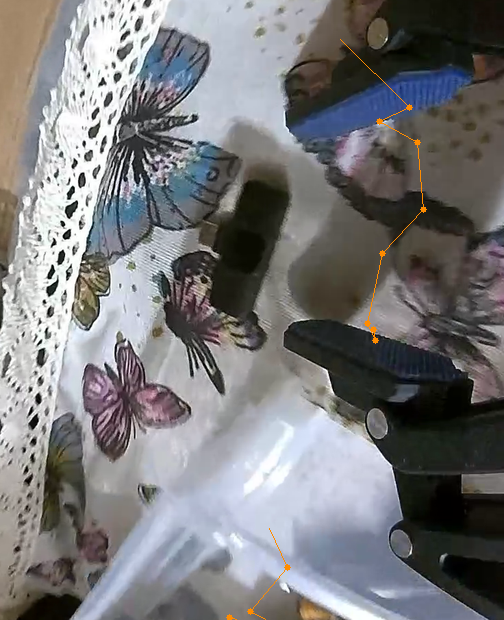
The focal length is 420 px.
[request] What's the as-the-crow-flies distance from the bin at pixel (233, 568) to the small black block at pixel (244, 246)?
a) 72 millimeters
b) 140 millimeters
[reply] b
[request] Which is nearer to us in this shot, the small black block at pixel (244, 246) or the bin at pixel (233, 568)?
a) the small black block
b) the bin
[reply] a
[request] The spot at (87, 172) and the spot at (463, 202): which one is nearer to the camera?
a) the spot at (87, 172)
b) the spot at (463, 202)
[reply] b
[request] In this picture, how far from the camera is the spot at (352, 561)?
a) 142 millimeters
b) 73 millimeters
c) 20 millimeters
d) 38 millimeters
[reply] a
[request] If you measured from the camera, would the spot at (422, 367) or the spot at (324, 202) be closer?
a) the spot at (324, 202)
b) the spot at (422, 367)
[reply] b
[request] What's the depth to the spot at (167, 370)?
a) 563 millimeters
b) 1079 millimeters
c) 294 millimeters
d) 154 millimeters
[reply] d
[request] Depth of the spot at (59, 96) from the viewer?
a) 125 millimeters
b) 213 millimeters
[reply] a
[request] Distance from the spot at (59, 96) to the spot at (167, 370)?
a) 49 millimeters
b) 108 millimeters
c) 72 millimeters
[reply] b
